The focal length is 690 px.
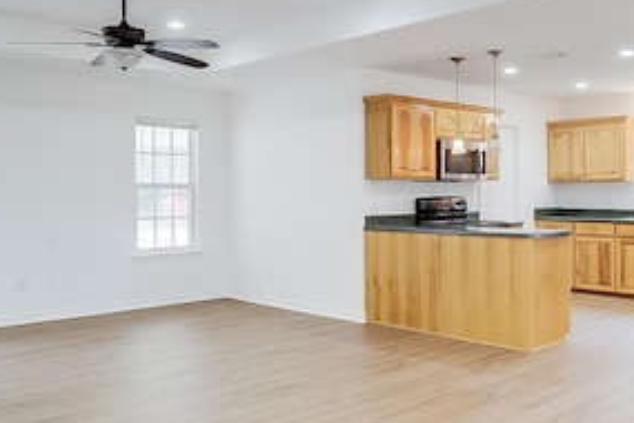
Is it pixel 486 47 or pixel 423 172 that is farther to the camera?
pixel 423 172

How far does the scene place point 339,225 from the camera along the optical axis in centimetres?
714

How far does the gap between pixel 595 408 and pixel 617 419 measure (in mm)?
215

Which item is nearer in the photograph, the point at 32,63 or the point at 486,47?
the point at 486,47

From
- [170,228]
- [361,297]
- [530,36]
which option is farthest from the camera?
[170,228]

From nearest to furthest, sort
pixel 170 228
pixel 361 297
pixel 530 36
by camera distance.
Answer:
1. pixel 530 36
2. pixel 361 297
3. pixel 170 228

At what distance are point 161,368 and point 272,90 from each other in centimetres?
380

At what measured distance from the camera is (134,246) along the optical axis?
320 inches

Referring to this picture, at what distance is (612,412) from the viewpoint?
3.86m

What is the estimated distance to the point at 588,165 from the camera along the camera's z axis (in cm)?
884

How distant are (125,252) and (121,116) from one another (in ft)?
5.01

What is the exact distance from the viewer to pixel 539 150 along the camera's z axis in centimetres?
917

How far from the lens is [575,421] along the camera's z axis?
12.3ft

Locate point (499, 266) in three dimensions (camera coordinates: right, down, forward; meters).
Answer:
(1.56, 0.46, 5.67)

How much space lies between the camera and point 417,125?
694cm

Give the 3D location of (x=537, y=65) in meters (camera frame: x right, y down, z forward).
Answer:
(2.25, -1.48, 6.74)

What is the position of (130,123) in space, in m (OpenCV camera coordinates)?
(-2.07, -0.99, 8.07)

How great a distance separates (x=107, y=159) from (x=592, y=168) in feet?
19.8

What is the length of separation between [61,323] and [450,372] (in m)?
4.32

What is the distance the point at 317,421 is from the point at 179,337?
9.22 ft

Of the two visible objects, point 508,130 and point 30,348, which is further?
point 508,130

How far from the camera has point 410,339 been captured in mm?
6057

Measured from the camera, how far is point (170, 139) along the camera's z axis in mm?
8502
